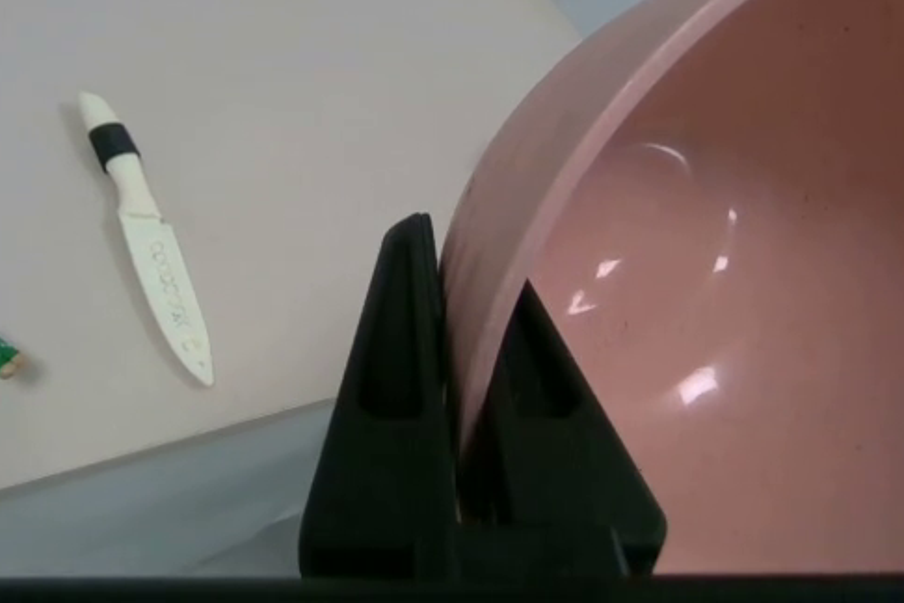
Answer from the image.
Edge to edge, the knife spans 2.6 cm.
The camera sees the knife at a depth of 34.1 cm.
